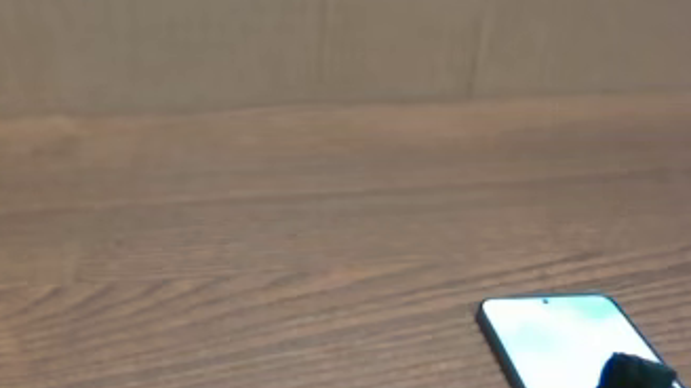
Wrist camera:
Determine whether the spot at (519, 74) is located at a distance greater than 44 centimeters from the camera. (Y/N)
=> Y
Determine whether the spot at (108, 47) is located at a distance greater than 90 centimeters from the camera. (Y/N)
=> N
Determine whether the spot at (622, 60) is located at a distance greater than 50 centimeters from the camera. (Y/N)
=> Y
Determine whether the spot at (357, 209) is located at a distance greater than 99 centimeters from the camera. (Y/N)
=> N
